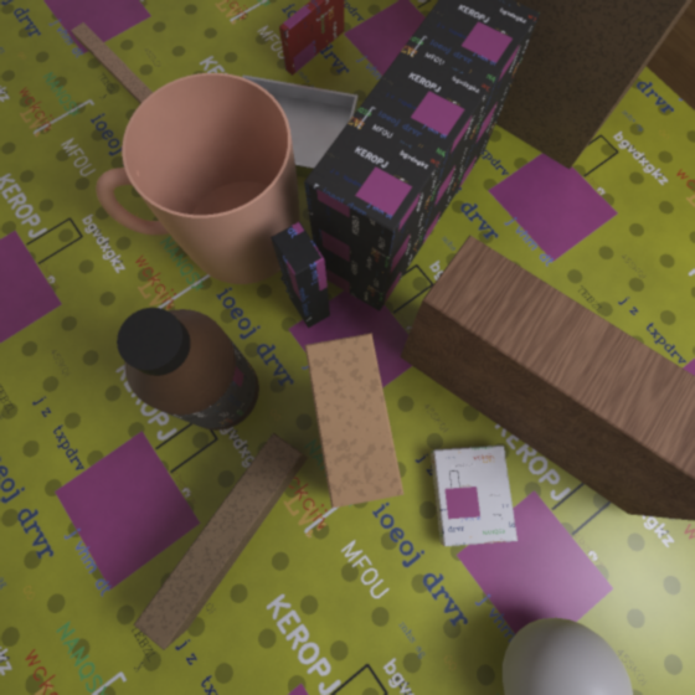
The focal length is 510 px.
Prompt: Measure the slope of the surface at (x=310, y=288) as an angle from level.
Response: 90°

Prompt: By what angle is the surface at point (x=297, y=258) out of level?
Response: 0°

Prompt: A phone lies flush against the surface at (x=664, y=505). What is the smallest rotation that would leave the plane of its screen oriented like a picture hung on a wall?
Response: 0°

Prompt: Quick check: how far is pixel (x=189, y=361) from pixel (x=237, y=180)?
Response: 8.0 inches

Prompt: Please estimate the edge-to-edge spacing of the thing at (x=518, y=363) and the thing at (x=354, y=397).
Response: 1.5 inches

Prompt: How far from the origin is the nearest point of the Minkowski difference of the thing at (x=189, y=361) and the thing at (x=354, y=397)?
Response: 1.8 inches

